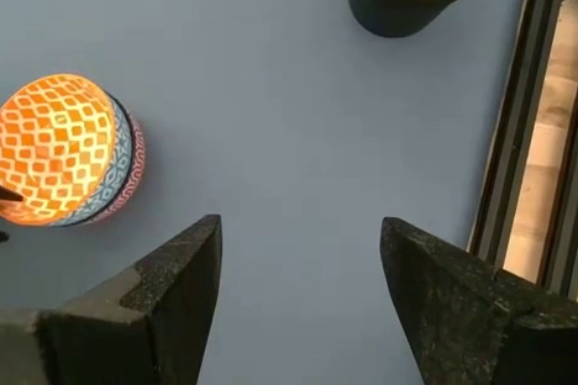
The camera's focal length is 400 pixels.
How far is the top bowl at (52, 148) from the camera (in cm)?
31.5
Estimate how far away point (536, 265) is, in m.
0.319
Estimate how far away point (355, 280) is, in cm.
32.8
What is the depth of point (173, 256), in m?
0.080
